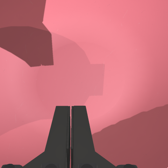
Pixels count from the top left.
> Depth estimate for the bowl at pixel column 79, row 60, please. Report lengths in meters.
0.127 m
> Along the viewing direction, how far away is the surface at column 122, row 103, in meters?
0.148 m
> What's the 3D distance the bowl at pixel column 79, row 60 to the surface at column 4, row 8, in meters?
0.059 m
